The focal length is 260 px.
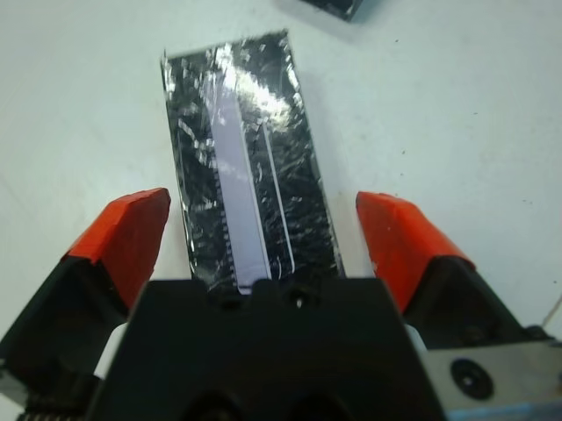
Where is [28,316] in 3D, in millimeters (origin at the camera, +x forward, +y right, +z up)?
(55, -50, -20)

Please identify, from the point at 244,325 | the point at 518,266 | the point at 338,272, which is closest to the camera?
the point at 244,325

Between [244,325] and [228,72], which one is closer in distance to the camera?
[244,325]

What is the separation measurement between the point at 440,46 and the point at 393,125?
0.048 meters

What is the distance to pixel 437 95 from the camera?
0.408 feet

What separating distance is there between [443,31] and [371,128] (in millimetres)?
63

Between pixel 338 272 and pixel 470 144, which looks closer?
pixel 338 272

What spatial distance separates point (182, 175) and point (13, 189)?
0.099m

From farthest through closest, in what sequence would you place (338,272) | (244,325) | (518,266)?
(518,266) > (338,272) > (244,325)

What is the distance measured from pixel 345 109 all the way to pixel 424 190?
0.053 metres

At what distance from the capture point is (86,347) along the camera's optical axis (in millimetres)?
69

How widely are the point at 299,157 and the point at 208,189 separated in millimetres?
36

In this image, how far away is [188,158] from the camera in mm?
103

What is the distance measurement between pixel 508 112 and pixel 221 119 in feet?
0.441

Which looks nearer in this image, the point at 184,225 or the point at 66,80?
the point at 184,225

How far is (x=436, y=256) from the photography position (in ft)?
0.233

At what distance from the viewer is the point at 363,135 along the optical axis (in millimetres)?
124

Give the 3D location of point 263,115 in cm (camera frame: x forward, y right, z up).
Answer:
(10.1, 0.0, 4.1)

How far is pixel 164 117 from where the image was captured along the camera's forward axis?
0.130 meters

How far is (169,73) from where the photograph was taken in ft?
0.348

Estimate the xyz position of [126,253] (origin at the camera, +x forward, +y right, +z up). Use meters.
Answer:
(0.083, -0.044, -0.010)

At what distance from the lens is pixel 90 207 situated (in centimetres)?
12.8

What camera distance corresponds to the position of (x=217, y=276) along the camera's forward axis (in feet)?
0.322
